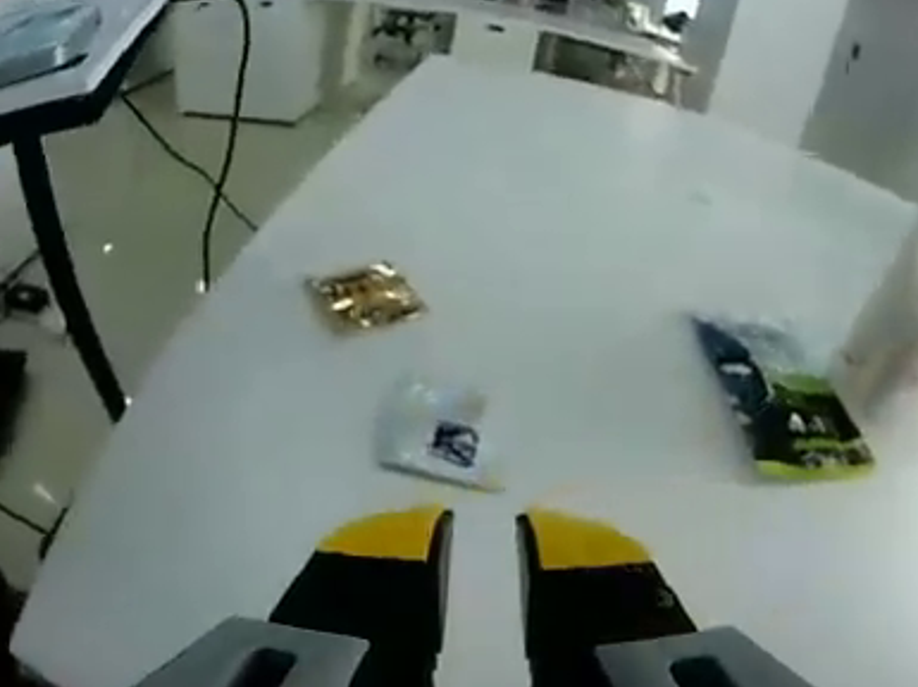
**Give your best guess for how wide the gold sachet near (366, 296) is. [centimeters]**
Side to side, the width of the gold sachet near (366, 296) is about 6.2 centimeters.

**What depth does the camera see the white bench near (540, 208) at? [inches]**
From where the picture was taken, the white bench near (540, 208) is about 18.8 inches away.

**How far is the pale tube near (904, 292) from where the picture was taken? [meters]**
The z-distance from the camera to the pale tube near (904, 292) is 0.272 meters.

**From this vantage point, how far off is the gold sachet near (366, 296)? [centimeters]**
The gold sachet near (366, 296) sits 32.0 centimeters from the camera.

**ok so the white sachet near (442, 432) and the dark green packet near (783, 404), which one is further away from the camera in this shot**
Out of the white sachet near (442, 432) and the dark green packet near (783, 404), the one further from the camera is the dark green packet.

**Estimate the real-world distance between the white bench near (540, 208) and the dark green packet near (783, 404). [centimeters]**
The real-world distance between the white bench near (540, 208) and the dark green packet near (783, 404) is approximately 28.2 centimeters.

